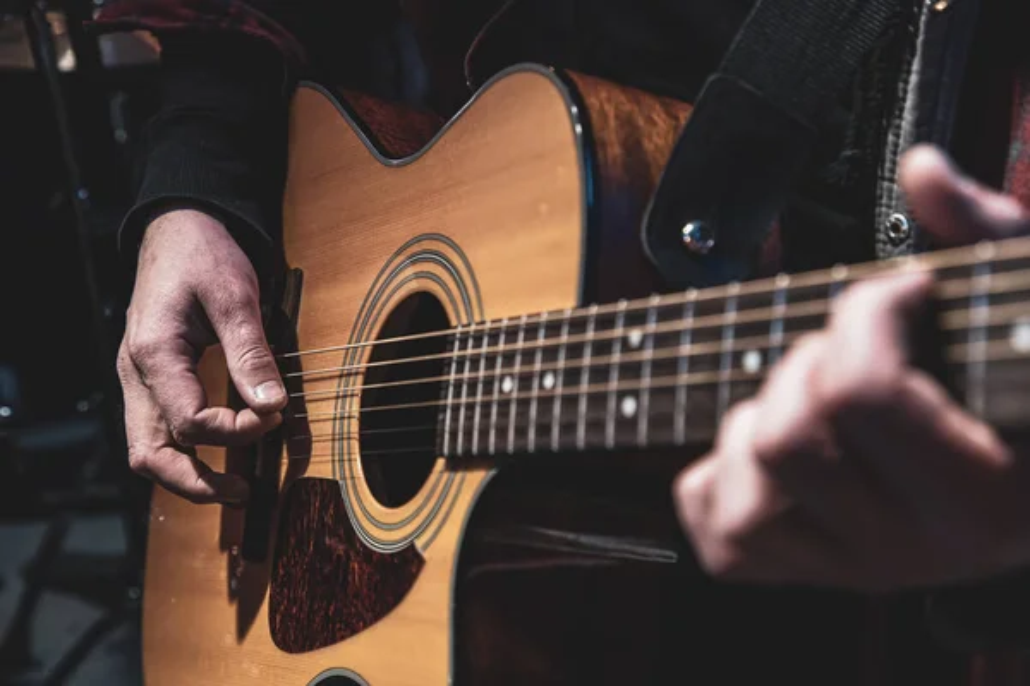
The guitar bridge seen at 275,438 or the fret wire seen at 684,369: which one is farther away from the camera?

guitar bridge

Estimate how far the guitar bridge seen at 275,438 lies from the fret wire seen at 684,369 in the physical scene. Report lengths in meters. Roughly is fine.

0.31

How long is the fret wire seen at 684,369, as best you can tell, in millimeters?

54

